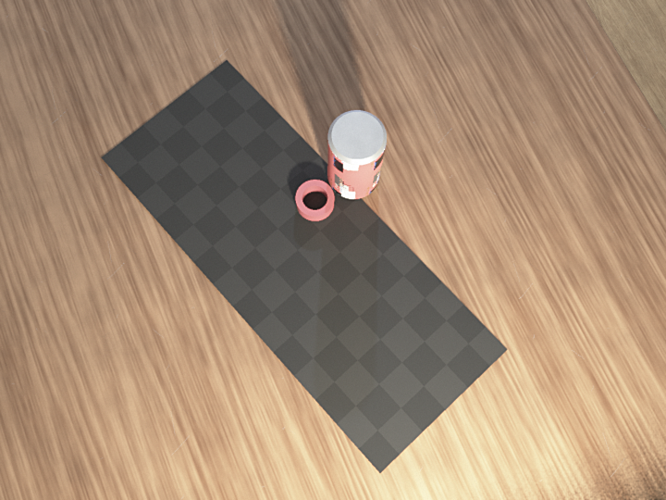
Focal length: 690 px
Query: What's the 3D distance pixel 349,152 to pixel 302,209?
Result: 12 cm
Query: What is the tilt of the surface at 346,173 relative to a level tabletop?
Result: 90°
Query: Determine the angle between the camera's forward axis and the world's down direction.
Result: 15°
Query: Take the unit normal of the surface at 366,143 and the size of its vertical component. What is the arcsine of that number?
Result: 90°
